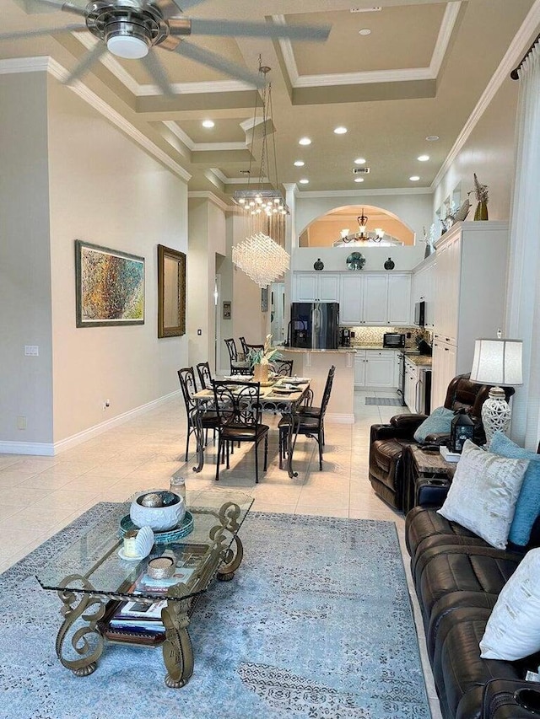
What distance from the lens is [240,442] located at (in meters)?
5.73

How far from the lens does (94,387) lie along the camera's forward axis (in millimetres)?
6129

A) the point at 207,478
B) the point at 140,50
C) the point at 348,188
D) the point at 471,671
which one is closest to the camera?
the point at 471,671

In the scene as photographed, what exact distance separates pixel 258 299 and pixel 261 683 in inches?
402

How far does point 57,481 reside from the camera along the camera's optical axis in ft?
14.8

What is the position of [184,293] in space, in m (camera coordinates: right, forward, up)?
(-1.57, 9.12, 1.20)

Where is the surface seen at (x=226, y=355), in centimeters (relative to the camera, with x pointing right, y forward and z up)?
(-105, 1205, 10)

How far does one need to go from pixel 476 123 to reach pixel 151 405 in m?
5.95

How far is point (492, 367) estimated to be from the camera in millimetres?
3271

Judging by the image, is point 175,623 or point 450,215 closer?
point 175,623

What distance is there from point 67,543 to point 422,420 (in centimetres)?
295

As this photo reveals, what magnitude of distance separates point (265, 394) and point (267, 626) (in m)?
2.72

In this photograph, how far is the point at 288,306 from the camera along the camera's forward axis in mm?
10148

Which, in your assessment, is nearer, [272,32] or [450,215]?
[272,32]

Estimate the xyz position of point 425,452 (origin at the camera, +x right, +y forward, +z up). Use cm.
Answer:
(109, 349, -65)

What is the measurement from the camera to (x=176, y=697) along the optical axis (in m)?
1.99

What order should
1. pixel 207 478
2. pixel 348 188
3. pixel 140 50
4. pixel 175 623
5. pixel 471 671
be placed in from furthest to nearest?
pixel 348 188 → pixel 207 478 → pixel 140 50 → pixel 175 623 → pixel 471 671

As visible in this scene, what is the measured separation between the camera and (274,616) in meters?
2.52

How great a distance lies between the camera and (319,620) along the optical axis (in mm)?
2502

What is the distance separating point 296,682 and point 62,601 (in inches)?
47.2

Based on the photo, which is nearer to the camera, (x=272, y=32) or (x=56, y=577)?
(x=56, y=577)

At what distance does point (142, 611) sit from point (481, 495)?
1.68 meters

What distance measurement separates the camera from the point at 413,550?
2580 millimetres
